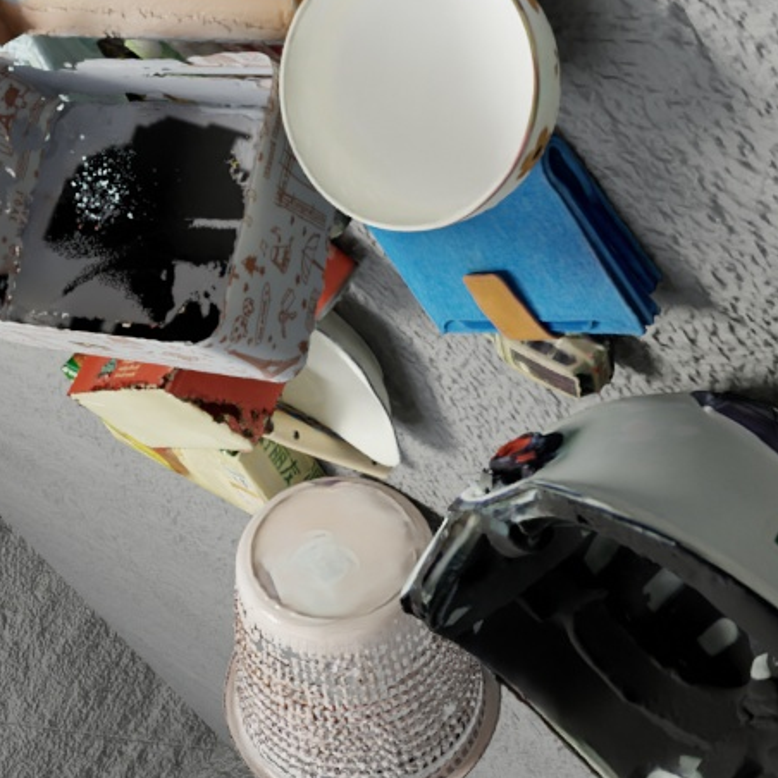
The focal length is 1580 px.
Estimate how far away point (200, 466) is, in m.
1.325
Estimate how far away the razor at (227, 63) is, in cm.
85.0
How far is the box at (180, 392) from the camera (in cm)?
107.2
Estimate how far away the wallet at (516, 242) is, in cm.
73.4
